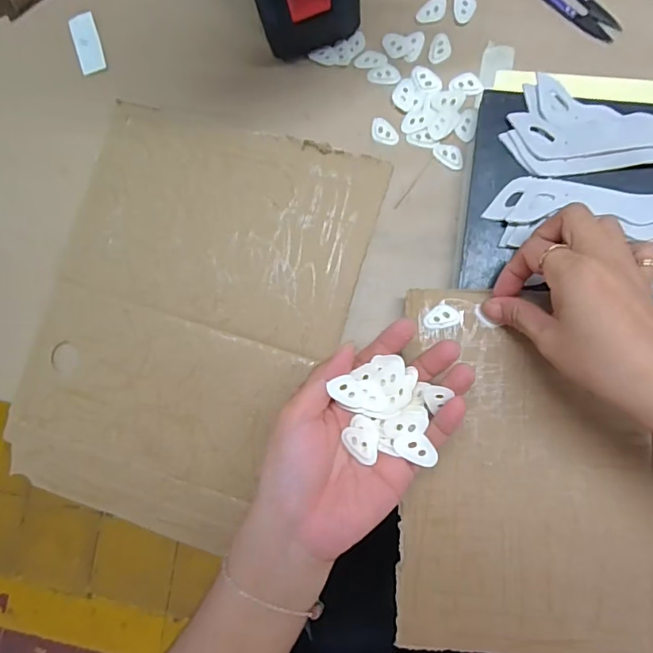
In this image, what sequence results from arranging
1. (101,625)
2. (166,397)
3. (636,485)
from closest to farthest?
(636,485), (166,397), (101,625)

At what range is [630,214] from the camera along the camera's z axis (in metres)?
0.319

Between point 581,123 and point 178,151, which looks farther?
point 178,151

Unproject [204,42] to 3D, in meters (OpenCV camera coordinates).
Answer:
(-0.103, -0.240, 0.404)

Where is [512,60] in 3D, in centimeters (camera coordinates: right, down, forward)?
(14.4, -20.6, 36.8)

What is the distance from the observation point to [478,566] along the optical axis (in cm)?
32.4

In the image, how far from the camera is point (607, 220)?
293 millimetres

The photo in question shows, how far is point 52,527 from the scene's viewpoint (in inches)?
46.13

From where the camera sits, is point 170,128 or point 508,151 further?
point 170,128

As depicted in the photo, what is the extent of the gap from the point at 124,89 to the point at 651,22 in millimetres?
423

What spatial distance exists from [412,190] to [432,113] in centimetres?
6.3

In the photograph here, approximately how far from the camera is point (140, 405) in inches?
14.91

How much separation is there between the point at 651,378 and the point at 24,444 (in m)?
0.440

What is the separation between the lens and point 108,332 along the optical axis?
1.271 feet

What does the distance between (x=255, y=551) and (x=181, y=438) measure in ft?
0.442

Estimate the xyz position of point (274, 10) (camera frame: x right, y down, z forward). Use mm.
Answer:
(-39, -233, 352)

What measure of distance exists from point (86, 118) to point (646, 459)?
0.504 metres

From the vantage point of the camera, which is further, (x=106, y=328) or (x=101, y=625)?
(x=101, y=625)

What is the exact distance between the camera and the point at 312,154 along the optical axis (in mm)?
380

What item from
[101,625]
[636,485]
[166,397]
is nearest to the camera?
[636,485]

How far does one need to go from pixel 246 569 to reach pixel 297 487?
55 mm

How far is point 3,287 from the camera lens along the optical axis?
415mm

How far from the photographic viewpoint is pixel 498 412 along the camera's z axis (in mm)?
329
